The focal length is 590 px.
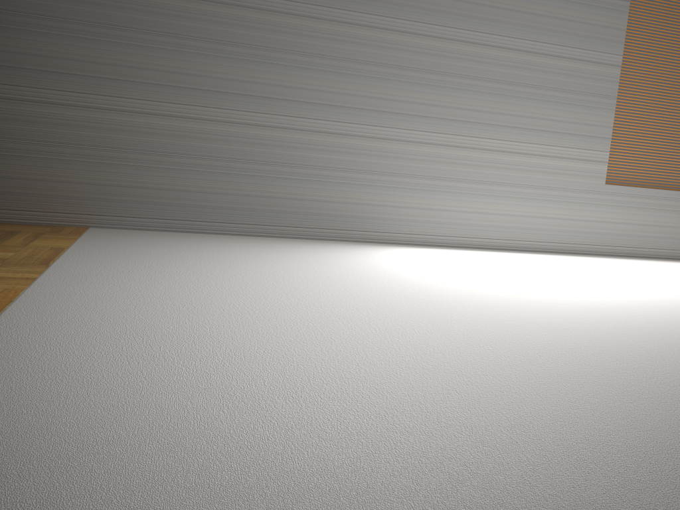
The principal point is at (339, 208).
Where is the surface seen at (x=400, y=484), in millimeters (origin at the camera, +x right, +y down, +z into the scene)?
(134, 610, 1296)

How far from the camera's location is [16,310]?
224 centimetres

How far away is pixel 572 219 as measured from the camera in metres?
5.35

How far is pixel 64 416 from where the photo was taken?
1455 millimetres

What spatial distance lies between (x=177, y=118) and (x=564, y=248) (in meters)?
3.57

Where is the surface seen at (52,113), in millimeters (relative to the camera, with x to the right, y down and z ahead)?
(-2028, -670, 4146)

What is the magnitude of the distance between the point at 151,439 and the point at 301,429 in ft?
1.20

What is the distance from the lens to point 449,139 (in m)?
4.95

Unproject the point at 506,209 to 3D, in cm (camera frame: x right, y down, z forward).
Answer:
(146, 1, 517)

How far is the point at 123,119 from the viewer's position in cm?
427

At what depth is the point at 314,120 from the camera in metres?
4.64

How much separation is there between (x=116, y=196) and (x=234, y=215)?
0.87m

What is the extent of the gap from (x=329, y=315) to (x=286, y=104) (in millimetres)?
2385

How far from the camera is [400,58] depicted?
4.76m

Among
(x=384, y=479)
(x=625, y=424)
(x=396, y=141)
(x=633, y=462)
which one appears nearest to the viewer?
(x=384, y=479)

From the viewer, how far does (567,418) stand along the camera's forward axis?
174 centimetres

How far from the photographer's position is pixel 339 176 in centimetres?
474

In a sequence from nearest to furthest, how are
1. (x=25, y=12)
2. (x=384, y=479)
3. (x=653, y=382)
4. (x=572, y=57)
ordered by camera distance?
(x=384, y=479) < (x=653, y=382) < (x=25, y=12) < (x=572, y=57)

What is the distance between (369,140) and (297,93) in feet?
2.28

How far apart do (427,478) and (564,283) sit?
9.37 ft

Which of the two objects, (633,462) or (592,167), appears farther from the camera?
(592,167)

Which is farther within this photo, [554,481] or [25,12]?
[25,12]

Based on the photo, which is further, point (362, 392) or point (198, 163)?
point (198, 163)
